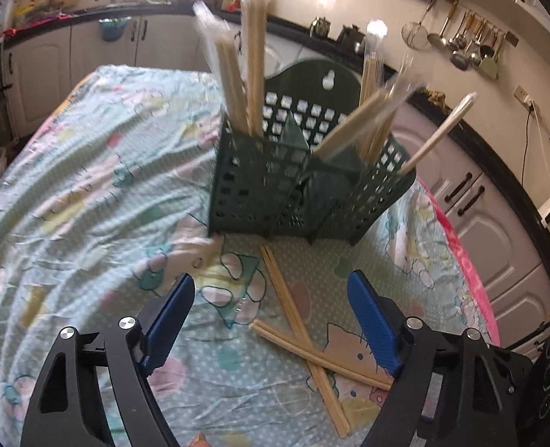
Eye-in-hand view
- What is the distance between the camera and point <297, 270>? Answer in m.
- approximately 0.217 m
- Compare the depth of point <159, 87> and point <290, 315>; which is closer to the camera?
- point <290, 315>
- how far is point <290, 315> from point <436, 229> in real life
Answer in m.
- approximately 0.358 m
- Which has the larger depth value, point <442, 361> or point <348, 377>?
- point <348, 377>
